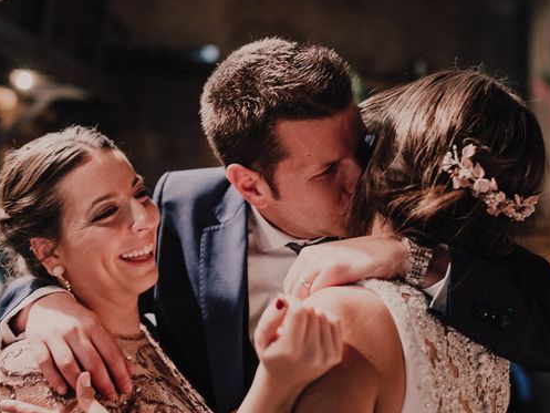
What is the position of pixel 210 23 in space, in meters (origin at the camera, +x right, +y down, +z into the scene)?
(-0.89, -2.54, 10.05)

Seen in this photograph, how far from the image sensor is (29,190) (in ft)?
5.51

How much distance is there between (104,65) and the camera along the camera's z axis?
33.3ft

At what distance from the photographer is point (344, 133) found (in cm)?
170

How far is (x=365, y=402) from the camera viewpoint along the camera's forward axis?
1059 millimetres

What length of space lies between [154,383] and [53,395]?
25cm

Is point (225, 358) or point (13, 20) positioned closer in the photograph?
point (225, 358)

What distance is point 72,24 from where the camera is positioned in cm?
909

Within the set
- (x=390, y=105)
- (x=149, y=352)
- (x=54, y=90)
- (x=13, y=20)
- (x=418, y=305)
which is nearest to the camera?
(x=418, y=305)

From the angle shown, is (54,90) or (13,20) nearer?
(13,20)

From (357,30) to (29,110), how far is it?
4362 mm

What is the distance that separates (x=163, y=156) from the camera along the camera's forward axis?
10.2 meters

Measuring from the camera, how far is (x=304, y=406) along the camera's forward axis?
106 centimetres

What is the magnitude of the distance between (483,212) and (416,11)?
884 centimetres

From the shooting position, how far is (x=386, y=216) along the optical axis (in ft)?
4.34

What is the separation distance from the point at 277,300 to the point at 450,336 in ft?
1.16

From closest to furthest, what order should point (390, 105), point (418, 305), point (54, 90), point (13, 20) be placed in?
1. point (418, 305)
2. point (390, 105)
3. point (13, 20)
4. point (54, 90)

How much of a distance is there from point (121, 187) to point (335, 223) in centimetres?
53

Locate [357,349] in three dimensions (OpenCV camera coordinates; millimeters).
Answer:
(125, 216, 1068)

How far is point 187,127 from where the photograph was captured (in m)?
10.2

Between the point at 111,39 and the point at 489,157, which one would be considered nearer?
the point at 489,157

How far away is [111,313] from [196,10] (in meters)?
8.93

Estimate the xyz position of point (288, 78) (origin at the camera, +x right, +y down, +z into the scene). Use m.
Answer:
(0.03, -0.31, 1.72)
